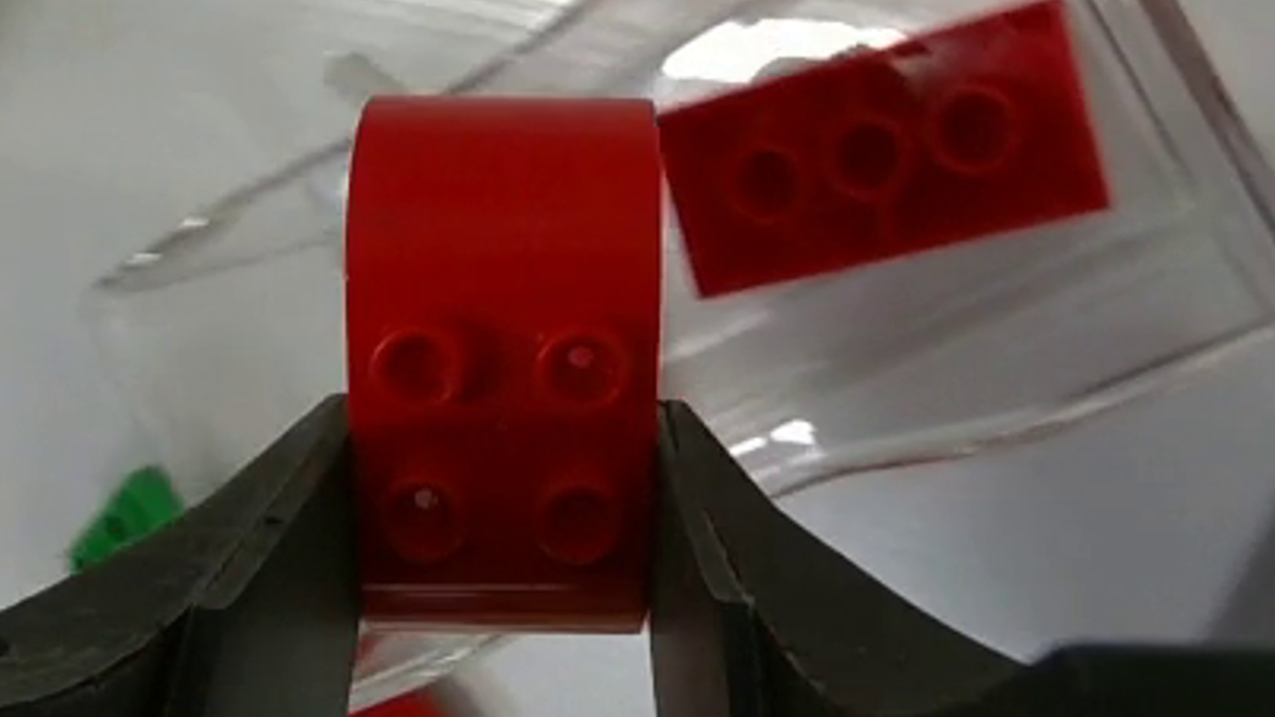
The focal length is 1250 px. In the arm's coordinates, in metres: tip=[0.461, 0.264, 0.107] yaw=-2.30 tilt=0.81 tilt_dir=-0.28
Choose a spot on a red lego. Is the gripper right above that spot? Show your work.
Red lego: pixel (502, 350)
Where the gripper would land: (505, 430)
Error right in the picture: about 0.010 m
Error up in the picture: about 0.014 m
Picture right, in the arm's axes = (cos(yaw), sin(yaw)) = (cos(-2.30), sin(-2.30)) = (-0.666, -0.746)
Picture up, in the arm's axes = (-sin(yaw), cos(yaw)) = (0.746, -0.666)
Move = error right * picture right + error up * picture up = 0.010 * (-0.666, -0.746) + 0.014 * (0.746, -0.666) = (0.004, -0.017) m
Target = tip + move = (0.461, 0.264) + (0.004, -0.017) = (0.465, 0.247) m
Length of the move = sqrt(0.004^2 + (-0.017)^2) = 0.017 m
Lined up (within 0.02 m)? 0.017 < 0.02, so yes
